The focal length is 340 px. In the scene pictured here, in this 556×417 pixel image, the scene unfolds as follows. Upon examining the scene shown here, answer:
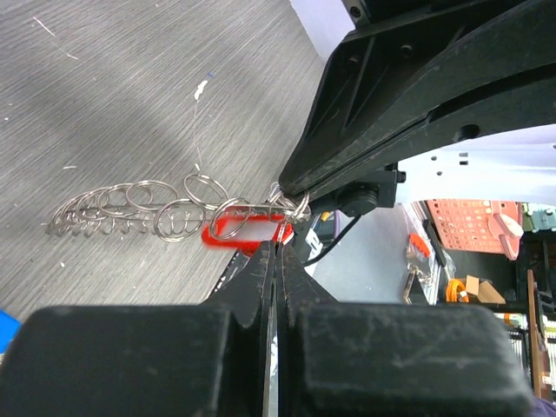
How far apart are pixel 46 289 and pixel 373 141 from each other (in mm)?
250

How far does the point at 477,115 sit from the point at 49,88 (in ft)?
0.977

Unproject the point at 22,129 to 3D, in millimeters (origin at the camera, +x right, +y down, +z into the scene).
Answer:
(-189, -59, 249)

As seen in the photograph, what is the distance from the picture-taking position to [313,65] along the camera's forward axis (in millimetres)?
572

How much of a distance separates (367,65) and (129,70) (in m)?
0.257

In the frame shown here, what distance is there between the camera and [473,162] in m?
0.353

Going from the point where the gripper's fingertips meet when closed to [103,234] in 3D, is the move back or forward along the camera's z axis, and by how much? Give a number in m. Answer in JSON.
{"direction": "forward", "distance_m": 0.134}

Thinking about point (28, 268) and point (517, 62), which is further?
point (28, 268)

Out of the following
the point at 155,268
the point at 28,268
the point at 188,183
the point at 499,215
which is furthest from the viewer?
the point at 499,215

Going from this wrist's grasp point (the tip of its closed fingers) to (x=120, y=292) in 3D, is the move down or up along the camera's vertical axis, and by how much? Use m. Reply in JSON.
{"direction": "down", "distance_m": 0.053}

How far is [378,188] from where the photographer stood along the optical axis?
0.379m

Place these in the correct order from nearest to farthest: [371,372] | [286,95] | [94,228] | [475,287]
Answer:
[371,372] → [94,228] → [286,95] → [475,287]

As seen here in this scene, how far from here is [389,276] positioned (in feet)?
2.214

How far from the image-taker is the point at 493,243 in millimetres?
865

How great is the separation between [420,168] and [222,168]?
21.8 cm

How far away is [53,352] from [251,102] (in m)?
0.440

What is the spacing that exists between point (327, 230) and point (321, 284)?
0.082m

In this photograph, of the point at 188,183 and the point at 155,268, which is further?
the point at 188,183

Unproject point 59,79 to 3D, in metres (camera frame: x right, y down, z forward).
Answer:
(-0.177, -0.106, 0.273)

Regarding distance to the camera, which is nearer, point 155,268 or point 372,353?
point 372,353

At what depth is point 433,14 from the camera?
130mm

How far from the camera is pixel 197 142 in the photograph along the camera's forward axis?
368 millimetres

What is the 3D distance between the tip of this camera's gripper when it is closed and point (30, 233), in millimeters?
201

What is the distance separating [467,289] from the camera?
12.480 ft

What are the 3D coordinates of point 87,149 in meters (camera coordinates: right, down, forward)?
(-0.159, -0.050, 0.281)

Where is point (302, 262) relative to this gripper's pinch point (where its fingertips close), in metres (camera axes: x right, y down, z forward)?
(0.033, 0.050, 0.283)

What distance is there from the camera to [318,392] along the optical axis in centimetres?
3.1
